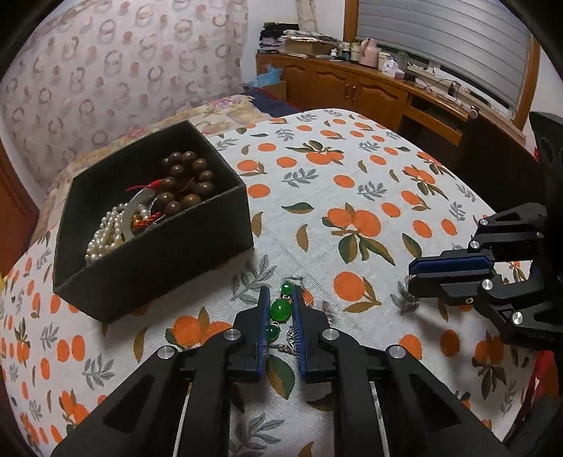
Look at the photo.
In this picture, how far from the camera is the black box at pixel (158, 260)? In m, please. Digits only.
0.105

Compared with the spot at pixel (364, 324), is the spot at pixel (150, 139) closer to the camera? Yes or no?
no

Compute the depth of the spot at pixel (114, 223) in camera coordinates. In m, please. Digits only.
0.130

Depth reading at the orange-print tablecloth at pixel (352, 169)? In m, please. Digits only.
0.216

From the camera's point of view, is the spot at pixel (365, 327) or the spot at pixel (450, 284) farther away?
spot at pixel (365, 327)

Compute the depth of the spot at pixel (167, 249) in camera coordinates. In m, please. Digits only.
0.104

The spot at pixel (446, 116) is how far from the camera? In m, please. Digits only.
0.801

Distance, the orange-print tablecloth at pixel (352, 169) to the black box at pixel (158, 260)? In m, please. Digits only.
0.201

